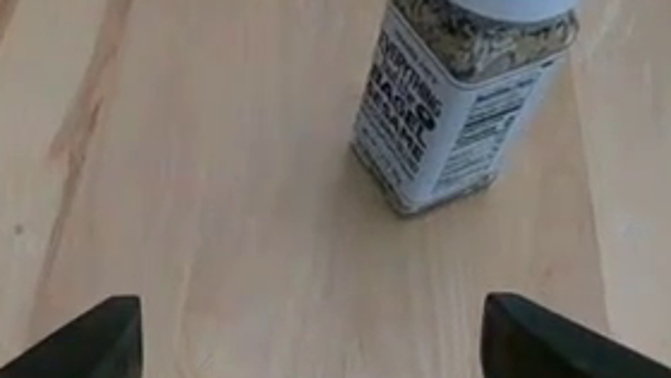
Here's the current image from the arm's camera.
I want to know how far the point at column 89, row 367 is from the camera.
A: 0.038 m
B: 0.077 m
Answer:
B
Guess how far the point at column 511, row 278 is from the lens.
A: 0.517 m
B: 0.276 m
Answer:
B
Figure out whether the point at column 152, row 338 or the point at column 653, row 44 is nearer the camera.
A: the point at column 152, row 338
B: the point at column 653, row 44
Answer:
A
For this image, determine the depth of the point at column 363, row 281.
A: 0.266 m
B: 0.117 m
C: 0.176 m
Answer:
A
